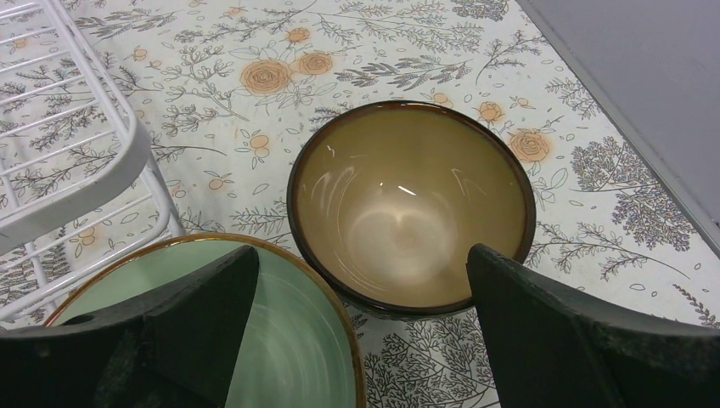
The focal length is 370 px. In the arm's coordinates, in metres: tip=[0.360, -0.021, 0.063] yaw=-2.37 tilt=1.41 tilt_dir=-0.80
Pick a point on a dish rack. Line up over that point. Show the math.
Dish rack: pixel (64, 127)
Spot straight below the gripper: (360, 286)
Gap right in the image ≈ -0.207 m
Gap up in the image ≈ 0.117 m
Image right, in the arm's axes = (cos(yaw), sin(yaw)) = (cos(-2.37), sin(-2.37)) = (-0.717, -0.697)
Image up, in the arm's axes = (-sin(yaw), cos(yaw)) = (0.697, -0.717)
Move = gap right × image right + gap up × image up = -0.207 × (-0.717, -0.697) + 0.117 × (0.697, -0.717) = (0.230, 0.060) m
Goal = tip + move = (0.360, -0.021) + (0.230, 0.060) = (0.590, 0.039) m
Length of the move = √(0.230² + 0.060²) = 0.238 m
Lined up before the move (within 0.02 m)? 0.238 ≥ 0.02, so no
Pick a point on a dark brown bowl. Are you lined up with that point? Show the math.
Dark brown bowl: pixel (408, 187)
Spot straight below the gripper: (360, 286)
Gap right in the image ≈ 0.027 m
Gap up in the image ≈ 0.055 m
Image right, in the arm's axes = (cos(yaw), sin(yaw)) = (cos(-2.37), sin(-2.37)) = (-0.717, -0.697)
Image up, in the arm's axes = (-sin(yaw), cos(yaw)) = (0.697, -0.717)
Move = gap right × image right + gap up × image up = 0.027 × (-0.717, -0.697) + 0.055 × (0.697, -0.717) = (0.019, -0.058) m
Goal = tip + move = (0.360, -0.021) + (0.019, -0.058) = (0.379, -0.079) m
Length of the move = √(0.019² + (-0.058)²) = 0.061 m
Lined up (within 0.02 m)? 0.061 ≥ 0.02, so no
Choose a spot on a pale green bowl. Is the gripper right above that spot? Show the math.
Pale green bowl: pixel (298, 369)
Spot straight below the gripper: (360, 286)
Gap right in the image ≈ -0.021 m
Gap up in the image ≈ -0.043 m
Image right, in the arm's axes = (cos(yaw), sin(yaw)) = (cos(-2.37), sin(-2.37)) = (-0.717, -0.697)
Image up, in the arm's axes = (-sin(yaw), cos(yaw)) = (0.697, -0.717)
Move = gap right × image right + gap up × image up = -0.021 × (-0.717, -0.697) + (-0.043) × (0.697, -0.717) = (-0.015, 0.045) m
Goal = tip + move = (0.360, -0.021) + (-0.015, 0.045) = (0.345, 0.024) m
Length of the move = √((-0.015)² + 0.045²) = 0.047 m
Lined up (within 0.02 m)? 0.047 ≥ 0.02, so no
